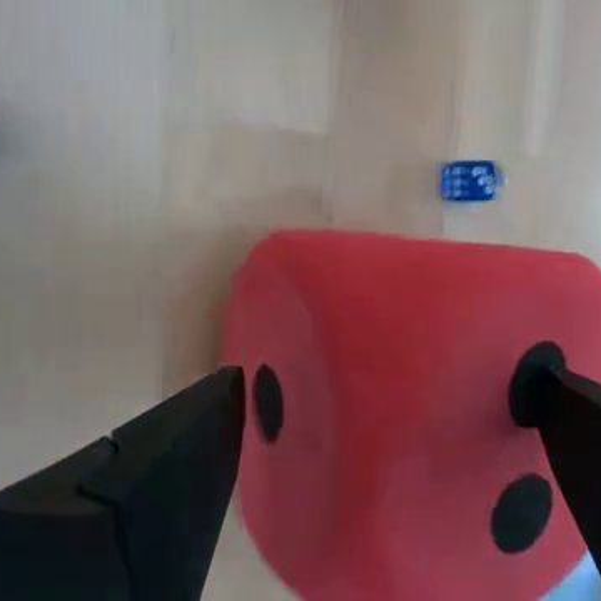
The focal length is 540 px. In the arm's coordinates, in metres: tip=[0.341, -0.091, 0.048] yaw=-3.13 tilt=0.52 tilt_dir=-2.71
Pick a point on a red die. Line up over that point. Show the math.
Red die: at (434, 401)
Spot straight below the gripper: (398, 389)
Offset right in the image: about -0.003 m
Offset up in the image: about 0.003 m
Image right, in the arm's axes = (cos(yaw), sin(yaw)) = (cos(-3.13), sin(-3.13)) = (-1.000, -0.012)
Image up, in the arm's axes = (-sin(yaw), cos(yaw)) = (0.012, -1.000)
Move = offset right * image right + offset up * image up = -0.003 * (-1.000, -0.012) + 0.003 * (0.012, -1.000) = (0.003, -0.003) m
Target = tip + move = (0.341, -0.091) + (0.003, -0.003) = (0.344, -0.094) m
Distance to move = sqrt(0.003^2 + (-0.003)^2) = 0.004 m
Lined up already (within 0.02 m)? 0.004 < 0.02, so yes
